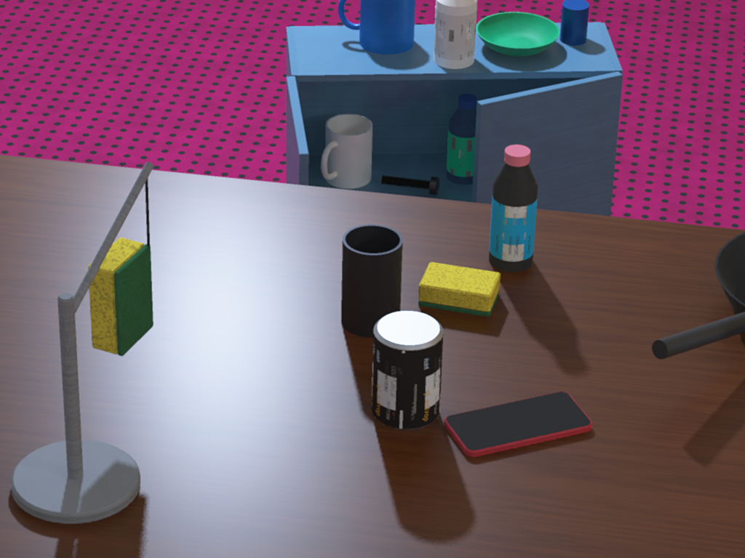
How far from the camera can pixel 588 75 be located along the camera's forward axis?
3.717m

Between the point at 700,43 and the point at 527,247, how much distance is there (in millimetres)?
2815

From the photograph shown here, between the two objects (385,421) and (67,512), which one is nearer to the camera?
(67,512)

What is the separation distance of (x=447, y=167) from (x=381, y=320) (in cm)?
141.6

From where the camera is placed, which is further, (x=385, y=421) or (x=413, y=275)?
(x=413, y=275)

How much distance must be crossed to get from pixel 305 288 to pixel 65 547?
21.44 inches

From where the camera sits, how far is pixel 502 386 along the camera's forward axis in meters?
2.586

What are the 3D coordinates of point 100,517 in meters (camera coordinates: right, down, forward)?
(-0.275, 0.241, 2.360)

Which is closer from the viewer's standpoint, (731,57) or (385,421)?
(385,421)

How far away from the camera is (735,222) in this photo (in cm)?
477.5

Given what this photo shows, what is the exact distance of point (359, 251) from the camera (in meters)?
2.675

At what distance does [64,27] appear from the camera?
5483 mm

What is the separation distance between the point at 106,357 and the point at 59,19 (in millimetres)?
3015

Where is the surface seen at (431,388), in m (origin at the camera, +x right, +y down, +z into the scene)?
(0.062, 0.116, 2.489)

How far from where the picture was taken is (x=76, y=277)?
276.1 centimetres

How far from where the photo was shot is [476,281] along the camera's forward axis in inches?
106.94

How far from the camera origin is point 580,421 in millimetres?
2518
